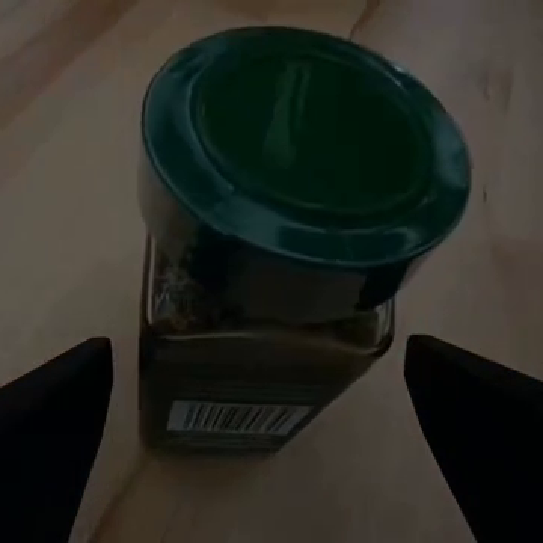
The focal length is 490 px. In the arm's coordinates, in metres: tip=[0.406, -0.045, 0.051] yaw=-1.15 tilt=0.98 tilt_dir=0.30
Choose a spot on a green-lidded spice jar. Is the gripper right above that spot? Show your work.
Green-lidded spice jar: at (306, 166)
Where the gripper would land: (262, 361)
Offset right in the image ≈ -0.008 m (measured parallel to the ground, though from here the point appears right of the landing spot)
Offset up in the image ≈ 0.000 m
Image right, in the arm's axes = (cos(yaw), sin(yaw)) = (cos(-1.15), sin(-1.15)) = (0.408, -0.913)
Image up, in the arm's axes = (-sin(yaw), cos(yaw)) = (0.913, 0.408)
Move = offset right × image right + offset up × image up = -0.008 × (0.408, -0.913) + 0.000 × (0.913, 0.408) = (-0.003, 0.007) m
Goal = tip + move = (0.406, -0.045) + (-0.003, 0.007) = (0.403, -0.038) m
Distance to move = √((-0.003)² + 0.007²) = 0.008 m
Lined up (within 0.02 m)? 0.008 < 0.02, so yes
